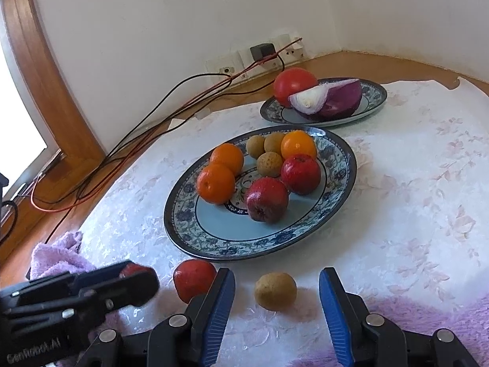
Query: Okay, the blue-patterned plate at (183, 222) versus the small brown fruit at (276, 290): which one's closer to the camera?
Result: The small brown fruit is nearer the lens.
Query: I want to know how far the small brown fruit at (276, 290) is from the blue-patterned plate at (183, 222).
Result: About 4.6 inches, straight-line.
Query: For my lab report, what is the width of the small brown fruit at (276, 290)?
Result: I'd put it at 0.9 inches.
